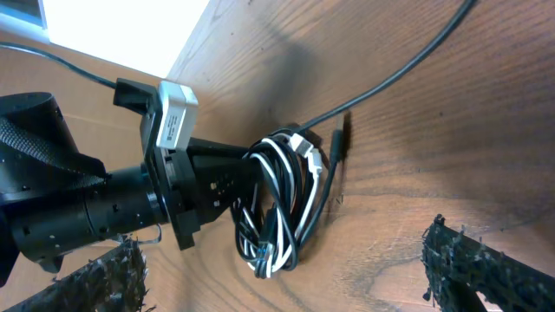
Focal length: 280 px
Question: Is the spot at pixel column 301, row 224 in front of the spot at pixel column 365, row 201, as seen from the camera? Answer yes or no.
Answer: no

Question: What's the distance from my viewpoint to the spot at pixel column 149, row 244?
Answer: around 70.2 cm

Question: Determine whether the spot at pixel column 21, row 186 is located at a distance greater than 30 cm from the camera. Answer yes or no.
Answer: no

Question: Determine whether the spot at pixel column 345, row 133 or the spot at pixel column 457, row 133 is closer to the camera.
Answer: the spot at pixel column 457, row 133

Question: How far off is the spot at pixel column 195, row 148 from whoever took this picture?
Answer: around 24.4 cm

